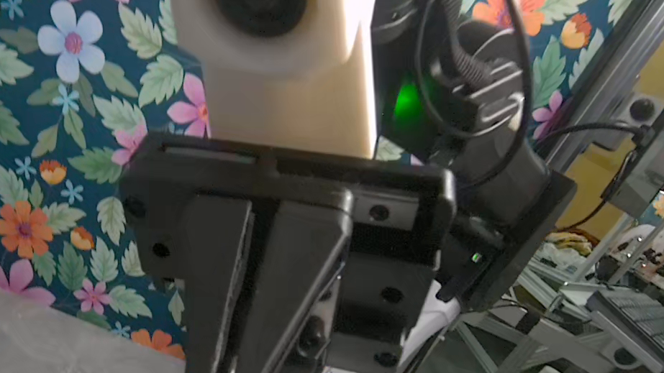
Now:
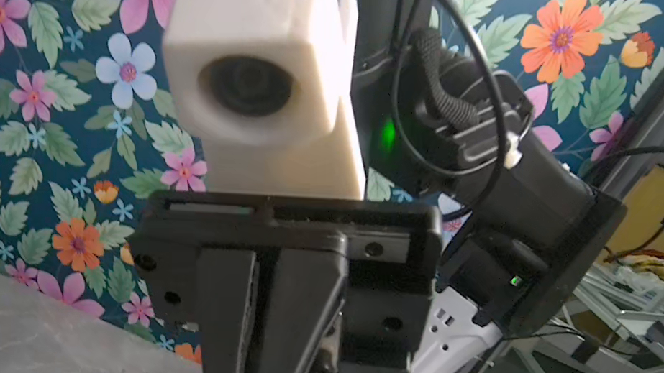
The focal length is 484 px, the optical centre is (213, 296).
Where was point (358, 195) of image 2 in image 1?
[367, 154]
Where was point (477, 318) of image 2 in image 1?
[440, 294]
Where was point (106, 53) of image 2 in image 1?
[48, 22]
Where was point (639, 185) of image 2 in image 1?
[576, 162]
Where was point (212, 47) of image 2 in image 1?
out of view
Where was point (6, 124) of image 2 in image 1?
out of view
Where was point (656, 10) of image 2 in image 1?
out of view
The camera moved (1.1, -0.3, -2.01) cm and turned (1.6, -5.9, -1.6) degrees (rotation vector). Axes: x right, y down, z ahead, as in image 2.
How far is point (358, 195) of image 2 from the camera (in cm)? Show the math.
Same point in image 1: (367, 154)
Lens distortion: small, but non-square pixels can throw off triangulation
Depth by eye ~ 15.8 cm
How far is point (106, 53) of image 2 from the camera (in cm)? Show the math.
Same point in image 1: (48, 22)
Lens distortion: small, but non-square pixels can throw off triangulation
Depth by eye ~ 67.2 cm
